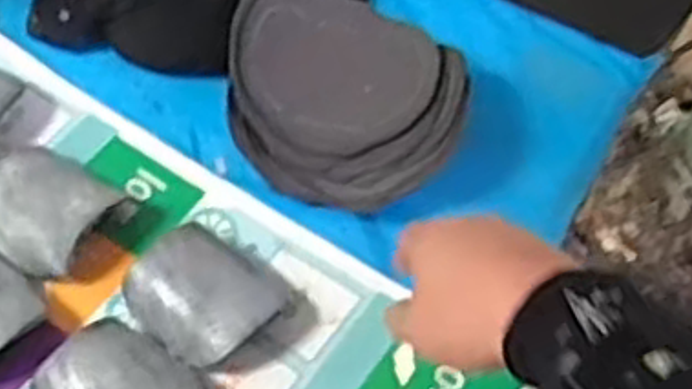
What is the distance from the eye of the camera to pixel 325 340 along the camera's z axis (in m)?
0.763

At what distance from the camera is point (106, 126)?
850 mm

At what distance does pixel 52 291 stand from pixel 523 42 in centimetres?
41.5

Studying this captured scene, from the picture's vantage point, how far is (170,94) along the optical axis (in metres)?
0.869

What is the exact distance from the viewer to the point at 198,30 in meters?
0.862

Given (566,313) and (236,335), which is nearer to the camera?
(566,313)

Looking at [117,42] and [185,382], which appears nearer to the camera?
[185,382]

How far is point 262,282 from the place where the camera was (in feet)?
2.523

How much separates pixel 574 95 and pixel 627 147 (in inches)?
3.80

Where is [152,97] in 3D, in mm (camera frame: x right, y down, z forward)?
(-147, -73, 871)

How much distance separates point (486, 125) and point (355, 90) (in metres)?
0.110

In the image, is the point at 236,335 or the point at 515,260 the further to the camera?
the point at 236,335

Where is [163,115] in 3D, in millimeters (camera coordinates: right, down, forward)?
(-137, -59, 866)

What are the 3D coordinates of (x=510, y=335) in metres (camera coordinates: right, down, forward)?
(0.069, 0.059, 0.488)

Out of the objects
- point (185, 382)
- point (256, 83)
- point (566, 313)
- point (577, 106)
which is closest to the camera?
point (566, 313)

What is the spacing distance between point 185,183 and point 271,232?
7.5cm

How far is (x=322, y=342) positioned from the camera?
2.503 ft

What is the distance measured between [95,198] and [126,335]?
0.105 metres

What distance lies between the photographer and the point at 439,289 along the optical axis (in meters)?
0.533

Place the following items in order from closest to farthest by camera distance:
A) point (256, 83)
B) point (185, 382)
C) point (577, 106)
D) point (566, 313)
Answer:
point (566, 313) < point (185, 382) < point (256, 83) < point (577, 106)

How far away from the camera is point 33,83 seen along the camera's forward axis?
0.868m

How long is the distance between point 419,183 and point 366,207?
0.133 feet

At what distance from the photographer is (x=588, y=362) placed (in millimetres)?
458
